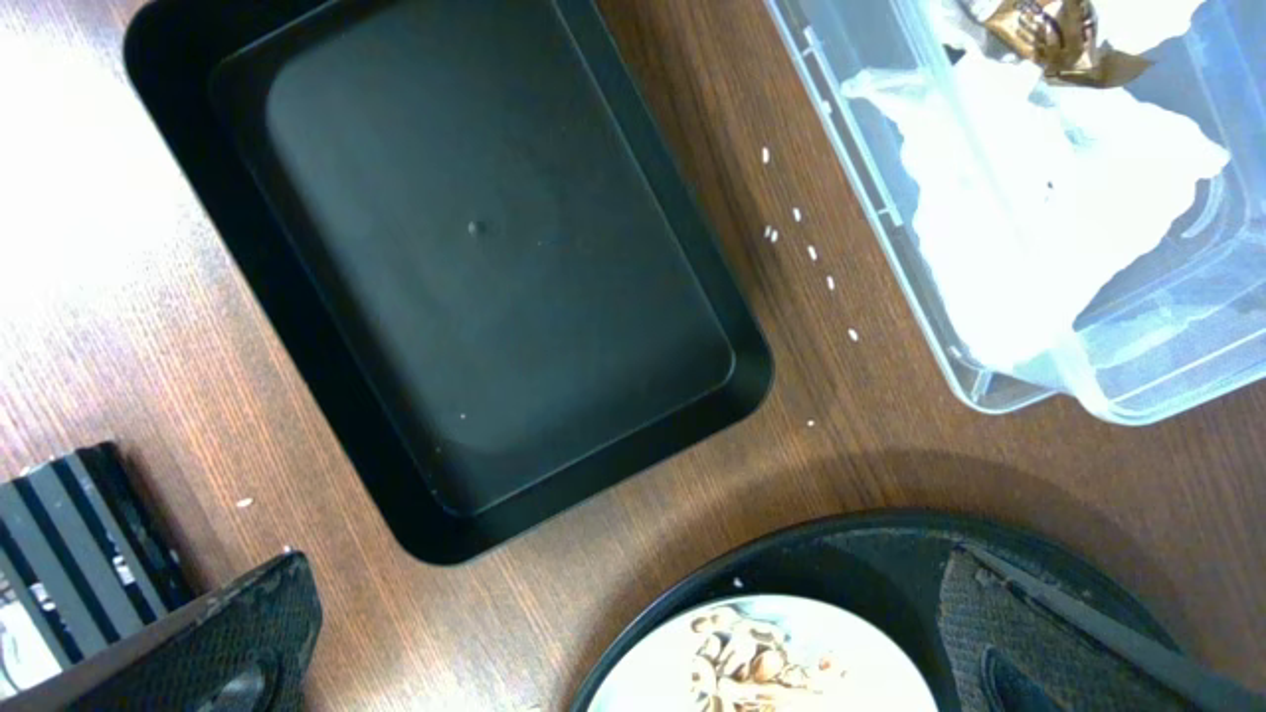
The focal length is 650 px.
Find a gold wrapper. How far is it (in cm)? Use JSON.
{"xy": [1053, 38], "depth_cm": 29.1}
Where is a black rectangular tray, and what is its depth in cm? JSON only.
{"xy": [416, 141], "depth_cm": 30.8}
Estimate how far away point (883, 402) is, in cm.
32.8
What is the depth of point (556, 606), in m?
0.332
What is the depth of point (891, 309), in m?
0.324
